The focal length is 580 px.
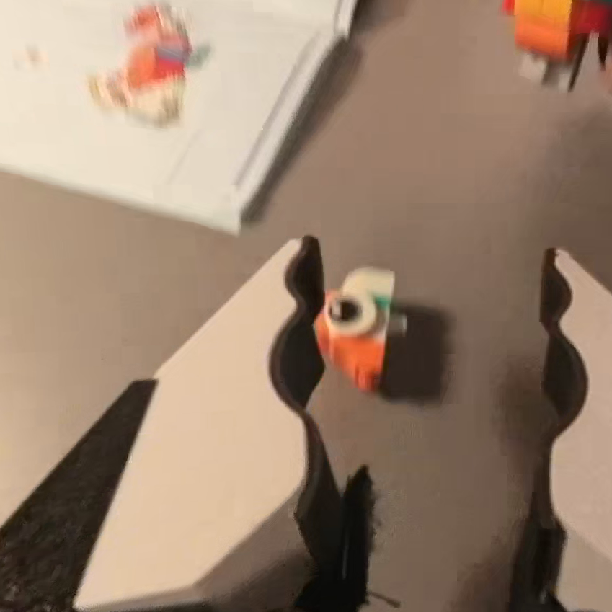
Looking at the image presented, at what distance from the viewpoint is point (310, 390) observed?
0.364ft

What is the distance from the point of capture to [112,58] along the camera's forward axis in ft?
0.879

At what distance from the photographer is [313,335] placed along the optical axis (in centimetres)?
11.2

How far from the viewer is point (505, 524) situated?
6.48 inches

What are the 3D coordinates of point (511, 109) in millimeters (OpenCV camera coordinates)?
(99, -93, 259)

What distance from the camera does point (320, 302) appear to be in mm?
130

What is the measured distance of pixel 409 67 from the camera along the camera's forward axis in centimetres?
27.6

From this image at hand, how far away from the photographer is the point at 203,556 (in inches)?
2.75

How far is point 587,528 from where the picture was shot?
0.063 metres

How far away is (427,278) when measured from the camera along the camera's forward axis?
0.212m

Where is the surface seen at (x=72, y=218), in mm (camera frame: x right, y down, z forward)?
(-79, -32, 234)
